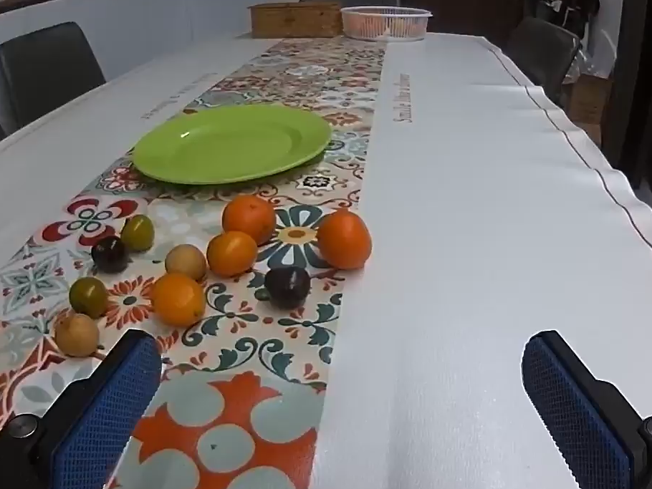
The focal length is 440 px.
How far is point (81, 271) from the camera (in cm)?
29.5
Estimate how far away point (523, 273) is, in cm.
29.5
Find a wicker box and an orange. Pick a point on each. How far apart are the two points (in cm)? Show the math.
Wicker box: at (273, 20), depth: about 118.3 cm
Orange: at (344, 240), depth: about 28.4 cm
Difference across the image: about 58.0 cm
Depth difference = 118.3 - 28.4 = 89.9 cm
Total distance = sqrt(difference across the image^2 + depth difference^2) = sqrt(58.0^2 + 89.9^2) = 107.0 cm
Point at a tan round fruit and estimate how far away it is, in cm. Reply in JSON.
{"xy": [185, 259], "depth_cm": 27.8}
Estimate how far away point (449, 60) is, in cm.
92.5
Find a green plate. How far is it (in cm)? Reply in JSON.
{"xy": [226, 143], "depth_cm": 48.8}
